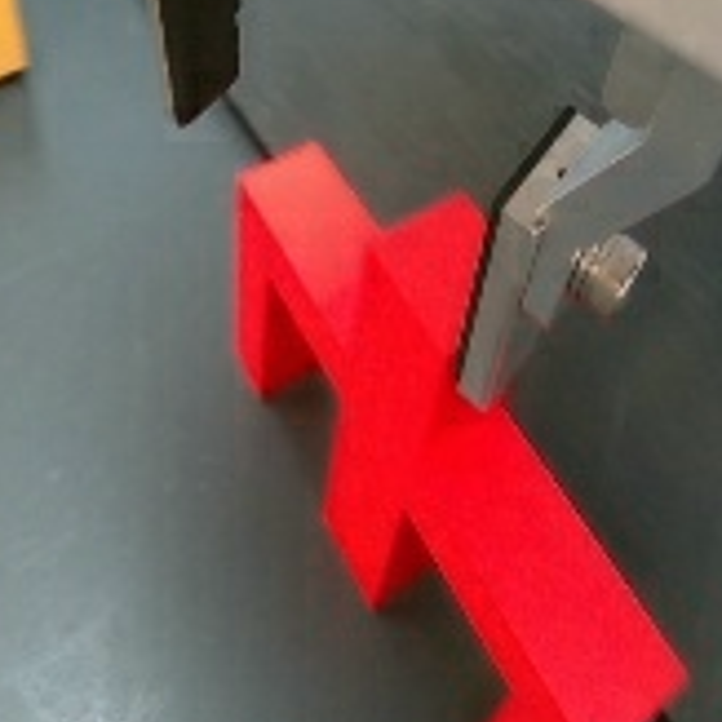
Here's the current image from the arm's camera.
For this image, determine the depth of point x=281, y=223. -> 8.3 inches.
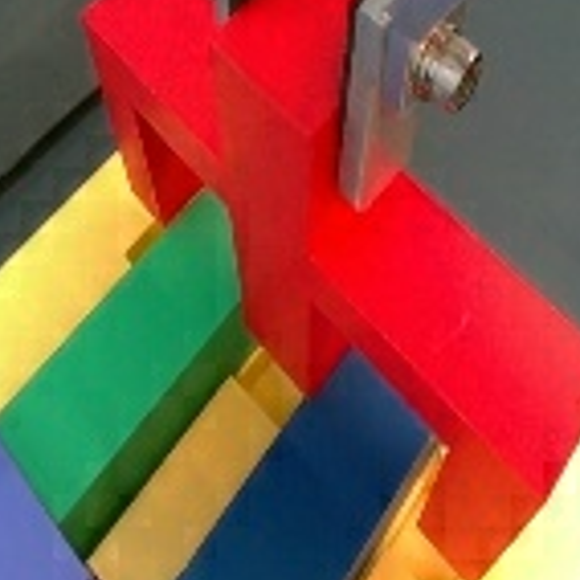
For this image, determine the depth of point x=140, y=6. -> 7.5 inches.
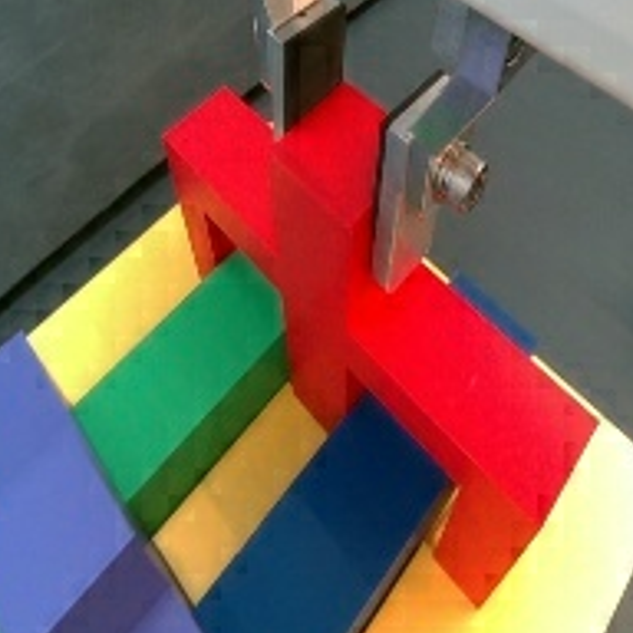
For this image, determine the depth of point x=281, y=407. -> 8.3 inches.
